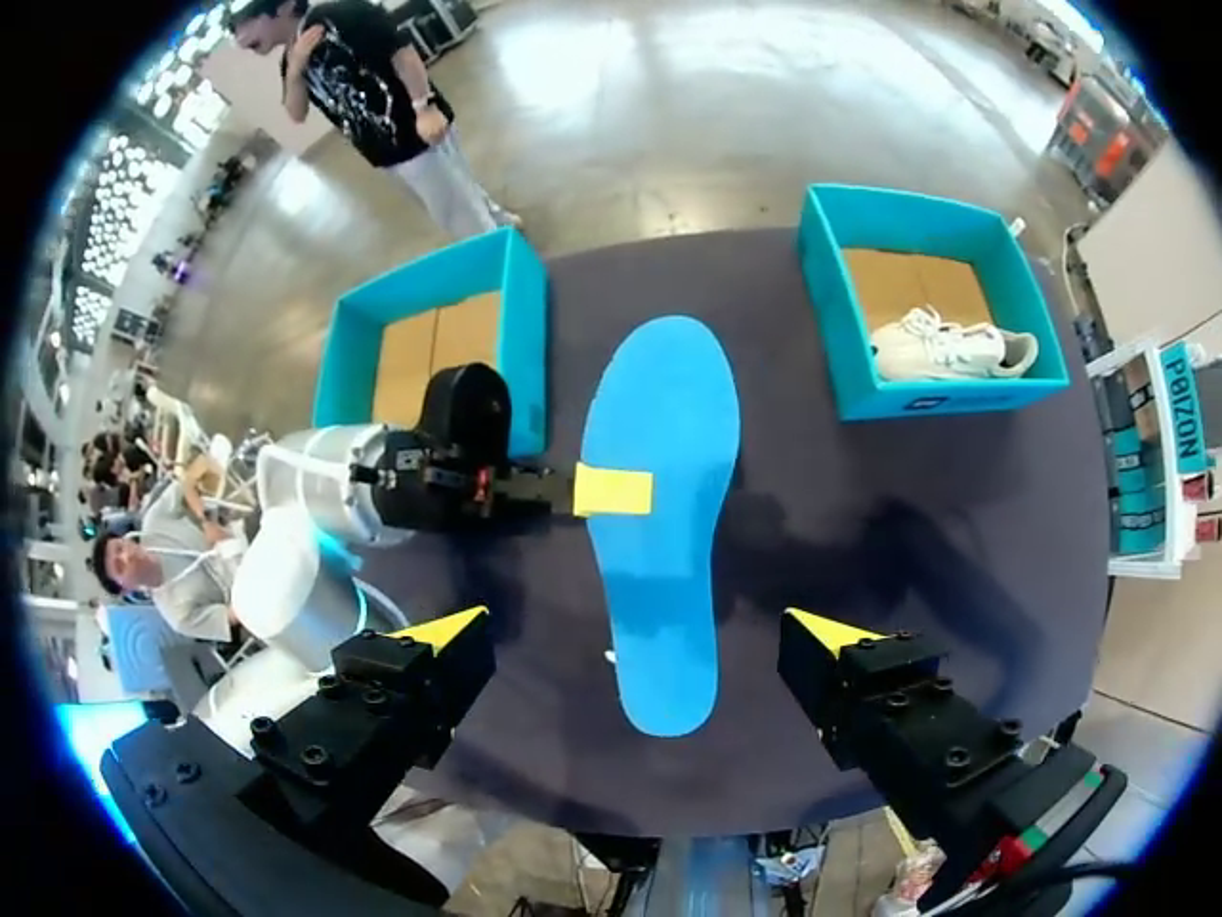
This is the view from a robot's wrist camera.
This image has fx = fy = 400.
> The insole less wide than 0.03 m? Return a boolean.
False
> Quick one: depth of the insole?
Approx. 0.22 m.
